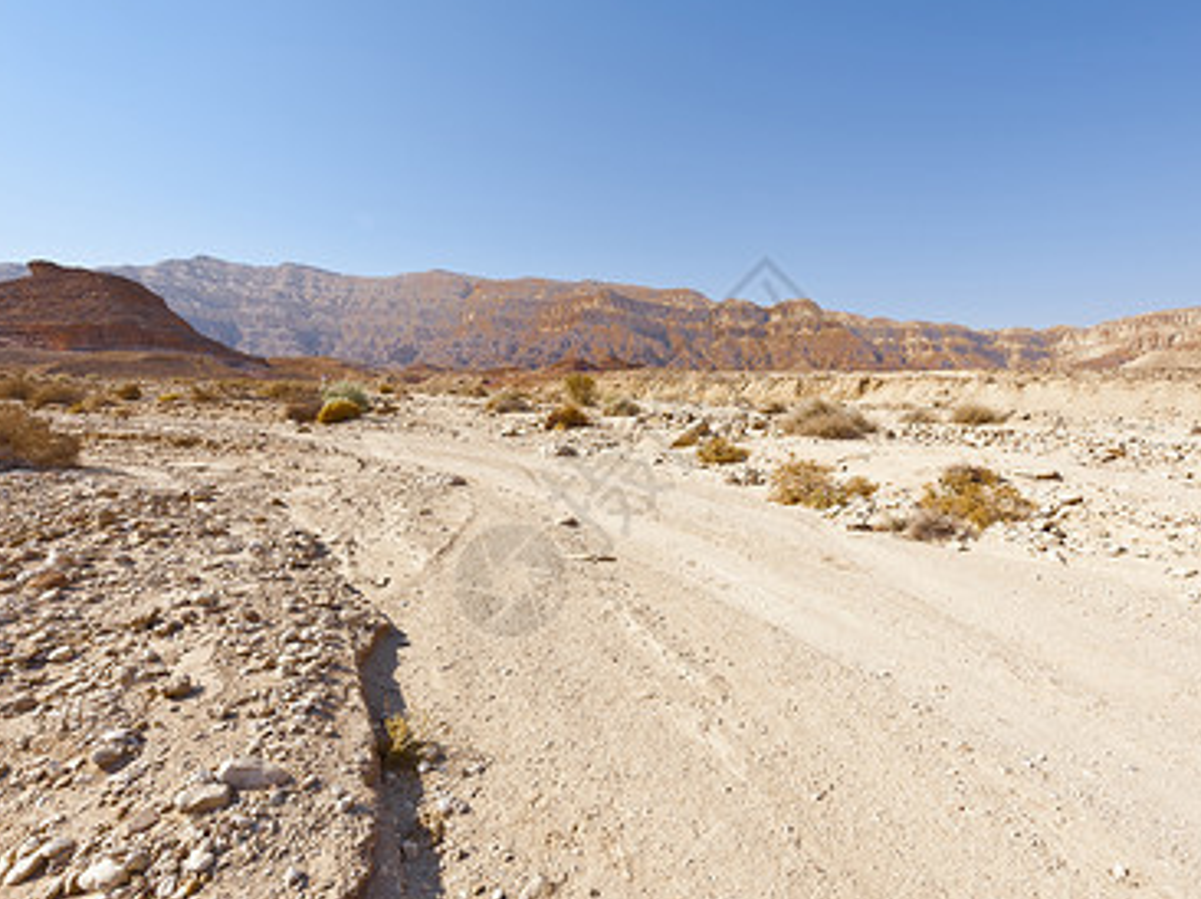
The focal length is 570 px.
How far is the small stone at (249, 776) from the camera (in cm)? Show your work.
Endpoints: (214, 774), (291, 774)
Physical span ≈ 37.0 cm
Span in the image = 291 - 214 = 77 px
Depth = focal length * physical span / span in the image = 570 * 37.0 / 77 = 273.9 cm
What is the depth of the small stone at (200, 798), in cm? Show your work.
Endpoints: (174, 803), (234, 792)
Physical span ≈ 26.9 cm
Span in the image = sqrt((234 - 174)^2 + (803 - 792)^2) = 61 px
Depth = focal length * physical span / span in the image = 570 * 26.9 / 61 = 251.4 cm
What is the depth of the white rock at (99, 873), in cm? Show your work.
Endpoints: (77, 886), (126, 865)
Physical span ≈ 19.5 cm
Span in the image = sqrt((126 - 77)^2 + (886 - 865)^2) = 53 px
Depth = focal length * physical span / span in the image = 570 * 19.5 / 53 = 209.7 cm
